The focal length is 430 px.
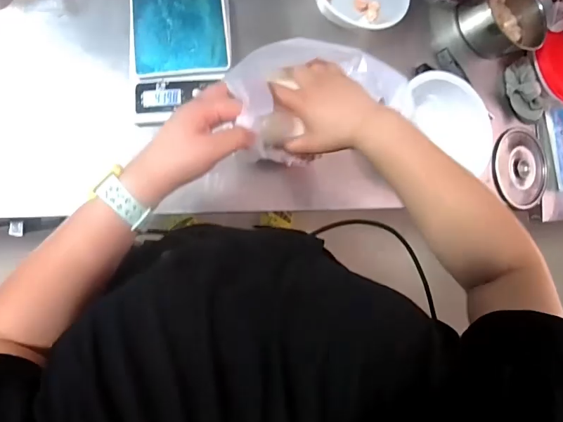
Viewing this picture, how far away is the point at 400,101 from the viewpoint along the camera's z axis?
480mm

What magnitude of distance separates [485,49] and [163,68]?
0.62 meters

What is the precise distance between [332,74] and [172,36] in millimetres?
244

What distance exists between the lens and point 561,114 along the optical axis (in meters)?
0.75

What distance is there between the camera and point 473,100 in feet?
2.08

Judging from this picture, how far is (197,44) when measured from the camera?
578mm

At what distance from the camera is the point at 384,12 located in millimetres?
663

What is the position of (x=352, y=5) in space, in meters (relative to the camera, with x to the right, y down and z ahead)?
(0.131, -0.354, 0.684)

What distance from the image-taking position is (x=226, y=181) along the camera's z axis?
2.088ft

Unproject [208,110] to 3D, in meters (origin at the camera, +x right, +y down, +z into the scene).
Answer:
(-0.067, -0.095, 0.394)

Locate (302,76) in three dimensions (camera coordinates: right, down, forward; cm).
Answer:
(2.7, -15.7, 49.0)

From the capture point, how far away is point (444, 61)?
69.5 centimetres

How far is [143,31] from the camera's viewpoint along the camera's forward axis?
0.56m

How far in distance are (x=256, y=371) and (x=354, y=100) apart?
1.067 feet

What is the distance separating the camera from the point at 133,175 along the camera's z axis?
37.3cm
